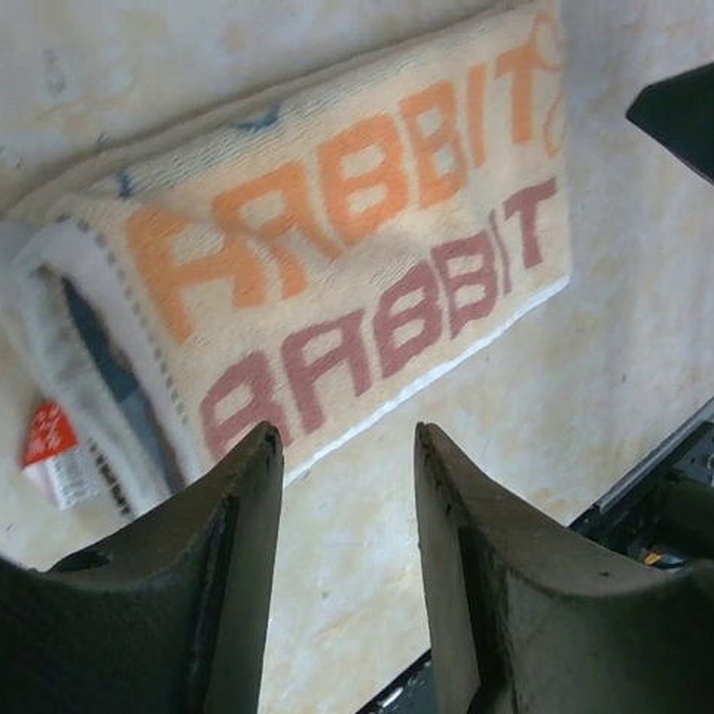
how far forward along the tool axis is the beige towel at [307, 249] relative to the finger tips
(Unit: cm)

approximately 8.5 centimetres

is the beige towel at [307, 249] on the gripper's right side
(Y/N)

N

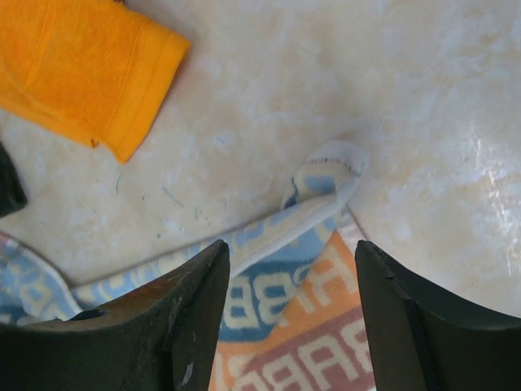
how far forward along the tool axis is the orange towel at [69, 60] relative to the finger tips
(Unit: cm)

approximately 17.0 centimetres

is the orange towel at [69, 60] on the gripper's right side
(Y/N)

N

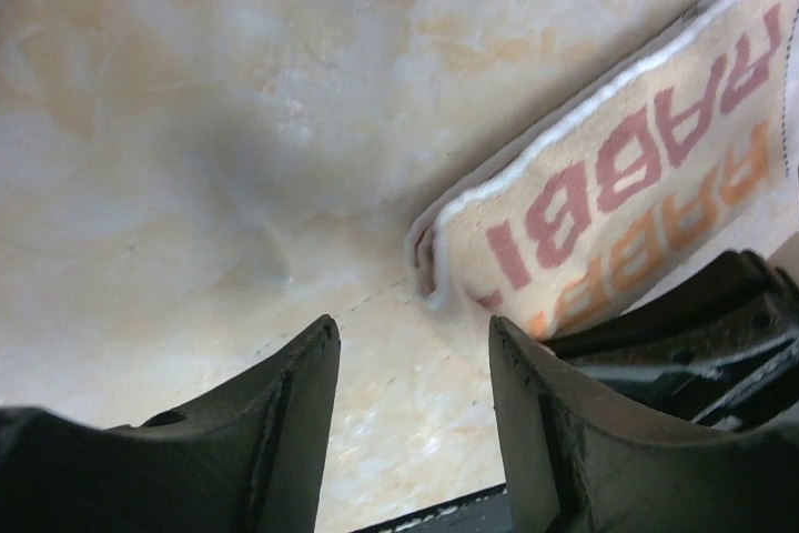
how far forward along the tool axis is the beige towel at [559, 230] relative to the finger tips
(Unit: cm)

approximately 6.5 centimetres

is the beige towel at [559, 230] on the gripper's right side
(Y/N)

Y

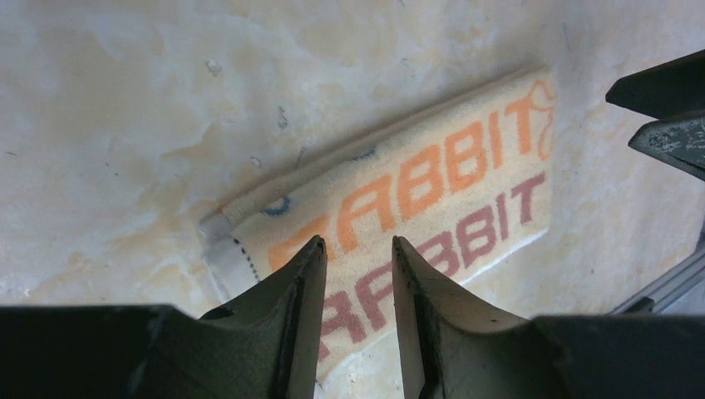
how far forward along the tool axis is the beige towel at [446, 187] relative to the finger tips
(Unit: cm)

approximately 6.9 centimetres

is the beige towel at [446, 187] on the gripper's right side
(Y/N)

Y

